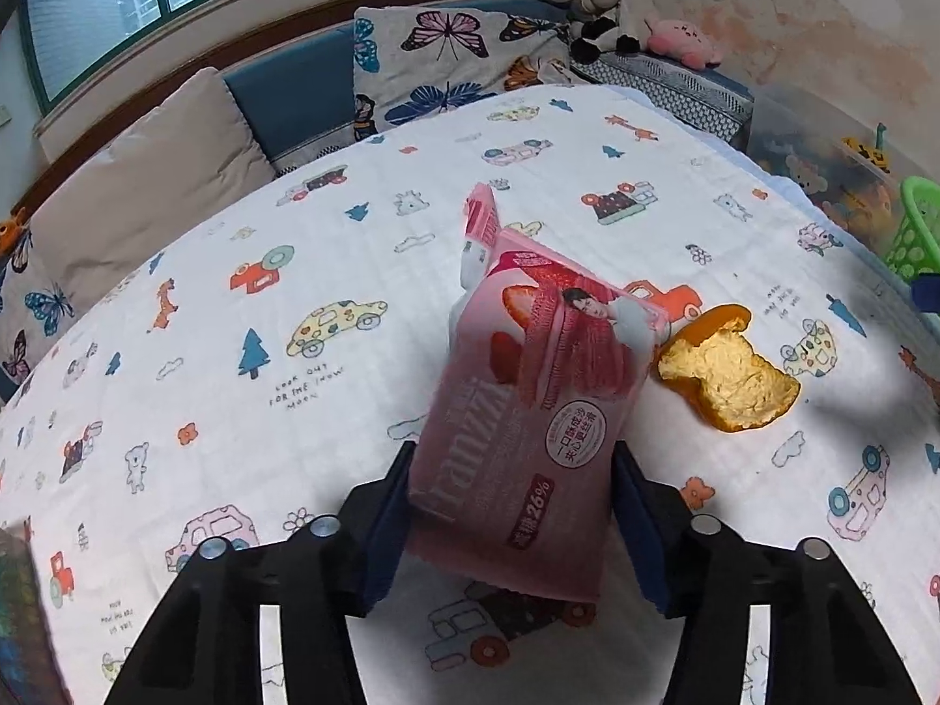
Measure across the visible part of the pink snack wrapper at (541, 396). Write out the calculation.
Physical size ≈ 5.4 cm
Endpoints: (442, 376), (627, 415)
Size in pixels = √((627 - 442)² + (415 - 376)²) = 189 px
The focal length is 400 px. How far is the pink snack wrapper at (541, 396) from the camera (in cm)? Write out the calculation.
Distance = focal length × physical size / size in pixels = 400 × 5.4 / 189 = 11.4 cm
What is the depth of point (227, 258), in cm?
21.1
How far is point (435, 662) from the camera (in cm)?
9.4
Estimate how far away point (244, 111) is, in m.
0.66
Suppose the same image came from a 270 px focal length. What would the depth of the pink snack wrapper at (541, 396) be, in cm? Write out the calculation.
Distance = focal length × physical size / size in pixels = 270 × 5.4 / 189 = 7.7 cm
